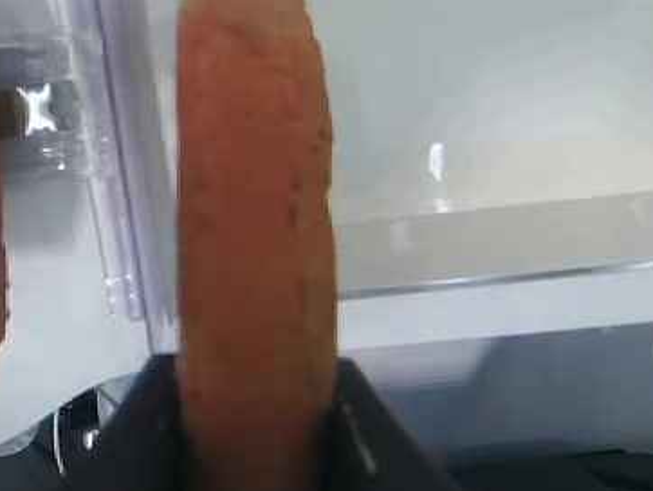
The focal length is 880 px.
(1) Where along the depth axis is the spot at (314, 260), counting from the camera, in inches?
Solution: 3.7 in.
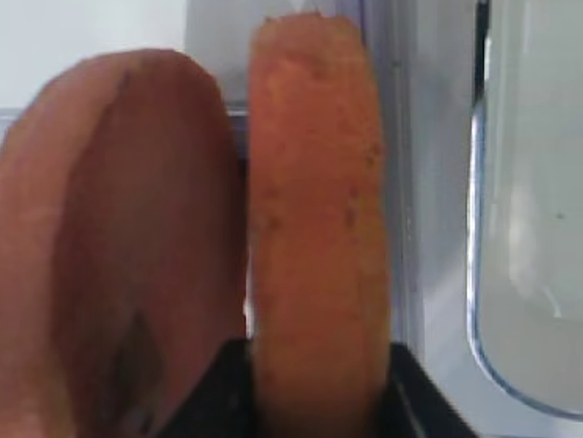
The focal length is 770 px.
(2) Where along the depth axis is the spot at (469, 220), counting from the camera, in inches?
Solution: 7.2 in.
